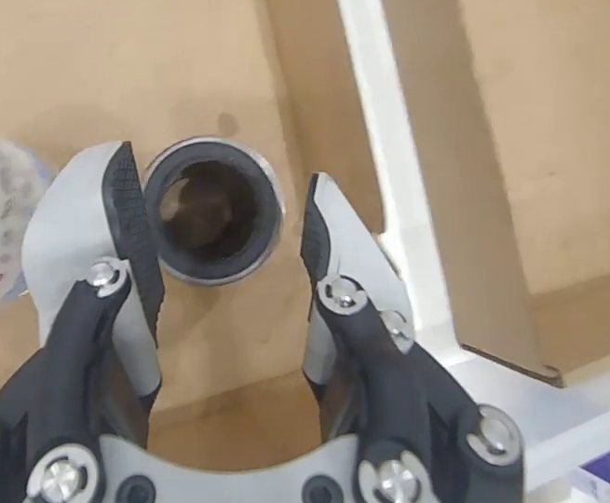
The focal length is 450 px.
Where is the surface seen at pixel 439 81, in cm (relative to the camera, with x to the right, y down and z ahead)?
(6.3, -7.9, 21.0)

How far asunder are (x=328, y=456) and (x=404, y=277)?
19.5 cm

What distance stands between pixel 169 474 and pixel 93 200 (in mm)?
59

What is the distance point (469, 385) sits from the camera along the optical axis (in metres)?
0.273

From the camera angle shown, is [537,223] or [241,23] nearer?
[241,23]

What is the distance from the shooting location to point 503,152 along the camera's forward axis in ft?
0.889

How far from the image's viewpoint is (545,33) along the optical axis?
27.6 centimetres

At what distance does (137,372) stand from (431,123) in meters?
0.188

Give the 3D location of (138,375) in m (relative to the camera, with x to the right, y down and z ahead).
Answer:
(-0.035, 0.027, 0.095)

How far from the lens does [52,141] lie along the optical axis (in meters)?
0.190

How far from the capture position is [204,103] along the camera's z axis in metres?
0.212

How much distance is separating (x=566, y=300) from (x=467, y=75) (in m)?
0.160

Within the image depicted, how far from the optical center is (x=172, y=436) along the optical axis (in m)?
0.211

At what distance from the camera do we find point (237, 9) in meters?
0.212

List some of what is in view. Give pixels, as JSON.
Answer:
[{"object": "dark metal sleeve", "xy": [210, 222]}]

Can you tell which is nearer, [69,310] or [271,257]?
[69,310]

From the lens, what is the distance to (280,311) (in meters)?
0.236

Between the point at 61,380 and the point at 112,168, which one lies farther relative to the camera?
the point at 112,168
